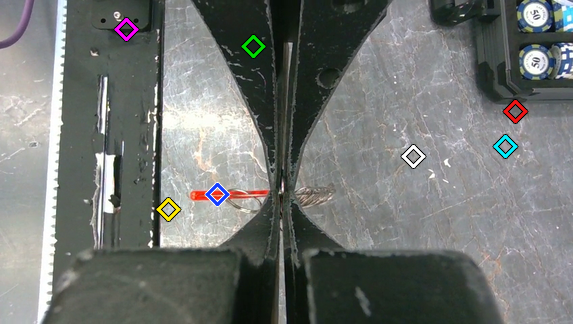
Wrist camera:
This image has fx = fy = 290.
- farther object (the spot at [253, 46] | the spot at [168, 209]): The spot at [168, 209]
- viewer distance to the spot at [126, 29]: 36 cm
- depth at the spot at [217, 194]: 35 cm
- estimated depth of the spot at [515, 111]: 37 cm
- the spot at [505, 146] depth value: 36 cm
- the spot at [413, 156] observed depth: 36 cm
